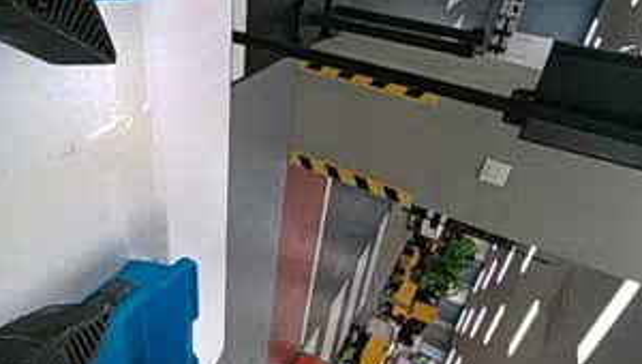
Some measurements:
viewer distance to point (339,230) = 4.8 m
depth of point (381,277) = 9.2 m
distance camera to point (324,322) = 5.7 m
closer to viewer point (255,356) vs point (516,315) = point (255,356)
point (593,247) range from camera = 2.4 m
depth of point (193,202) = 0.6 m
